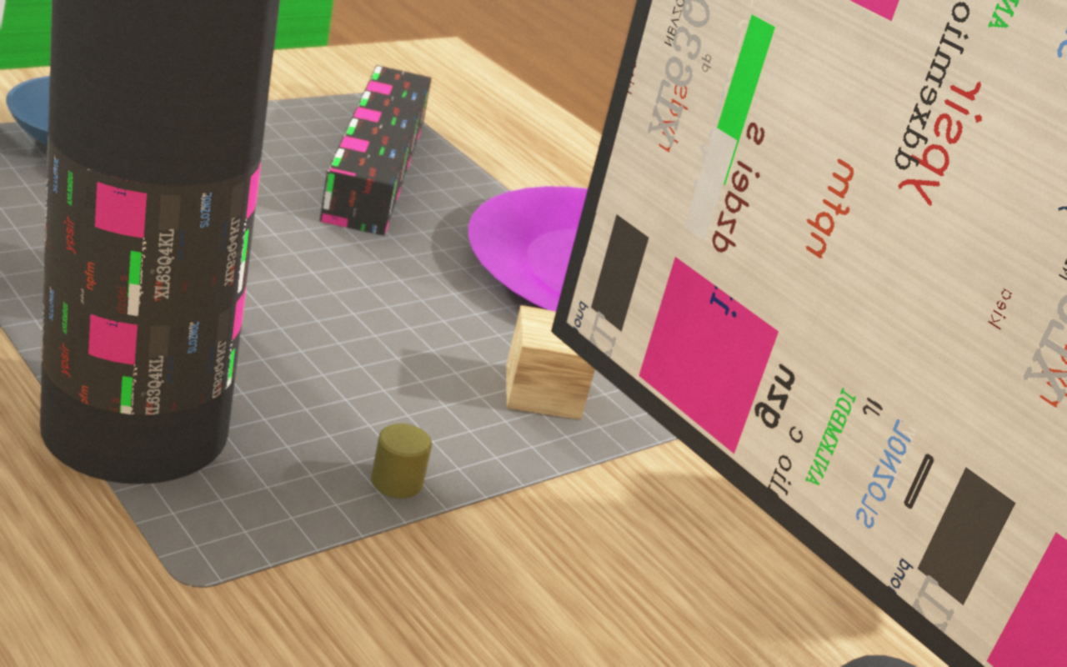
> i need the depth for pixel (205,5)
(in cm)
51.2 cm
> i need the depth for the box at (376,151)
(in cm)
88.9 cm
> i need the depth for the cylinder at (401,460)
(in cm)
64.4 cm
